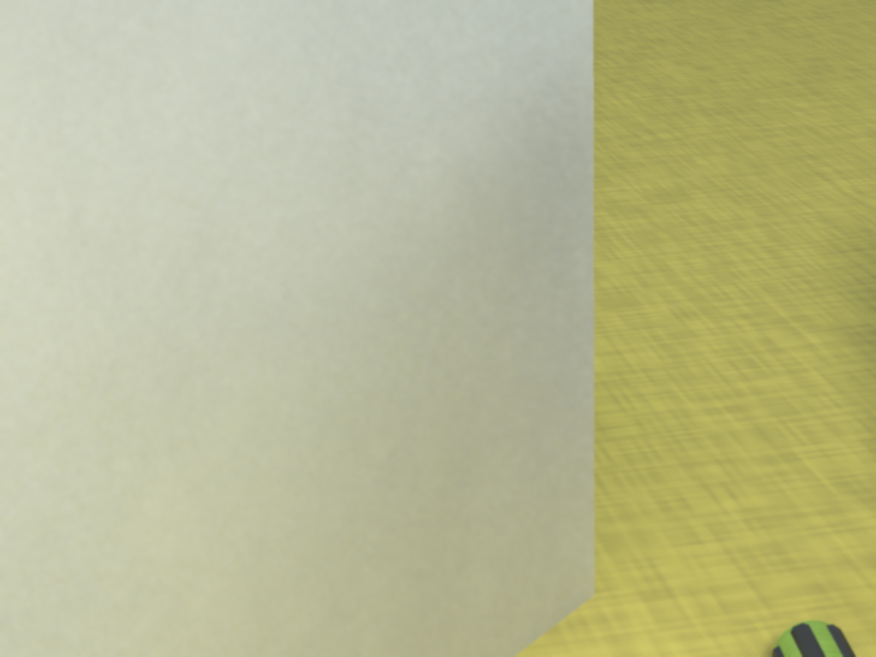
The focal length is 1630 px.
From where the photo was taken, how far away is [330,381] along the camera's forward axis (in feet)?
1.228

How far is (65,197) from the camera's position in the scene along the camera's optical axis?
303mm

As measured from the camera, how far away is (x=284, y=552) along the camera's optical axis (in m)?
0.373

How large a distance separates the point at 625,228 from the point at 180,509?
51.3cm

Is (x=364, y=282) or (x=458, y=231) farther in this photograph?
(x=458, y=231)

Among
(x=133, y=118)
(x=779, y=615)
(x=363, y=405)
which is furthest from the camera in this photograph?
(x=779, y=615)

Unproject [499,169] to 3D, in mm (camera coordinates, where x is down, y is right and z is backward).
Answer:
(-40, 15, -410)

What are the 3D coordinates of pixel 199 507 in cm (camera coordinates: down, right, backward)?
(3.8, -5.1, -34.8)

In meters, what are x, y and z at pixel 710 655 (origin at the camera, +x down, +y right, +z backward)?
(0.092, 0.077, -0.460)

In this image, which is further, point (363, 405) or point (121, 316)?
point (363, 405)

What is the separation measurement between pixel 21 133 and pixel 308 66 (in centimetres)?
7.6

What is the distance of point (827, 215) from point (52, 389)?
597mm

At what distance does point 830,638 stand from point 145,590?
18.8cm

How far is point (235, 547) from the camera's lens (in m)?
0.360

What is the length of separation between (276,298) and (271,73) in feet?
0.161

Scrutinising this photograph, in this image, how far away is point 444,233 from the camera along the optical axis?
0.397 metres

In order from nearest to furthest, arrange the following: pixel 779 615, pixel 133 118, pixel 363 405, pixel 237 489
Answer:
1. pixel 133 118
2. pixel 237 489
3. pixel 363 405
4. pixel 779 615

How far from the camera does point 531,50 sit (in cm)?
41.1

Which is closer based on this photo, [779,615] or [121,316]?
[121,316]

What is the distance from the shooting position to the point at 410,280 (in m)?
0.390

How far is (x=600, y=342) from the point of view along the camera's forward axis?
68.4 centimetres

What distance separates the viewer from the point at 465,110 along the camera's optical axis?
39.4 cm

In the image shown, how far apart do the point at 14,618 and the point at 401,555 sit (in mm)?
120
